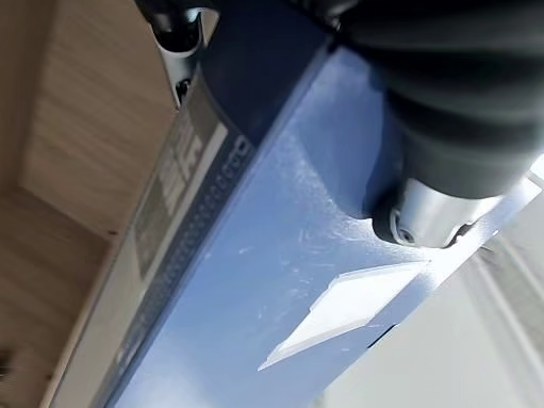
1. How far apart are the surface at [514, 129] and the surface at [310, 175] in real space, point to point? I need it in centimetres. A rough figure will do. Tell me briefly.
The straight-line distance between the surface at [514, 129] and the surface at [310, 175] is 4 centimetres.
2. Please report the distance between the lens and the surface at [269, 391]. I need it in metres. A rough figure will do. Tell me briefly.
In this image, the depth of the surface at [269, 391] is roughly 0.18 metres.
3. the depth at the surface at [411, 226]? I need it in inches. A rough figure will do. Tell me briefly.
The estimated depth of the surface at [411, 226] from the camera is 4 inches.
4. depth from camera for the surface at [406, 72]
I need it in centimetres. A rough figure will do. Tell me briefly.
From where the picture was taken, the surface at [406, 72] is about 7 centimetres away.
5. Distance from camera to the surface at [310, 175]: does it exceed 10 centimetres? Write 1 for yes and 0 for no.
0
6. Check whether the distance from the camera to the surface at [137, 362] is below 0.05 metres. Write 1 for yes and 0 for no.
0
